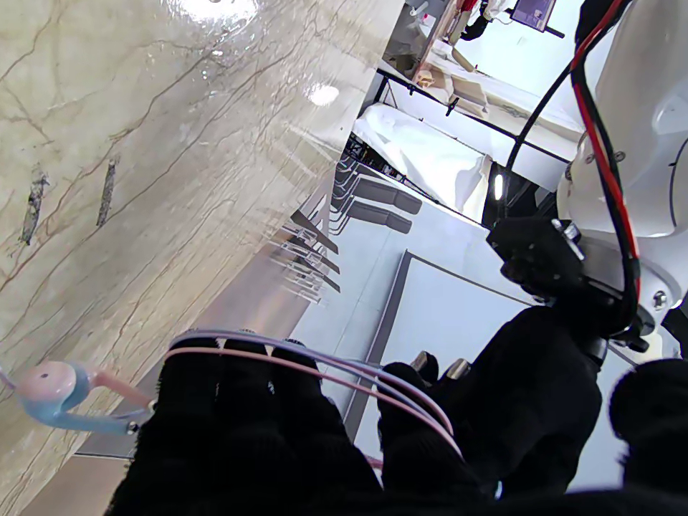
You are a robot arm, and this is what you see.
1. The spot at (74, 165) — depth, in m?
0.214m
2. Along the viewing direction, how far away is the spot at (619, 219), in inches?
8.5in
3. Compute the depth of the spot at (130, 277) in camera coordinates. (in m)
0.336m
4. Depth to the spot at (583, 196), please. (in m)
0.258m
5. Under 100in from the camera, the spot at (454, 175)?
no
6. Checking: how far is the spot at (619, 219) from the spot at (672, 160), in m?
0.060m
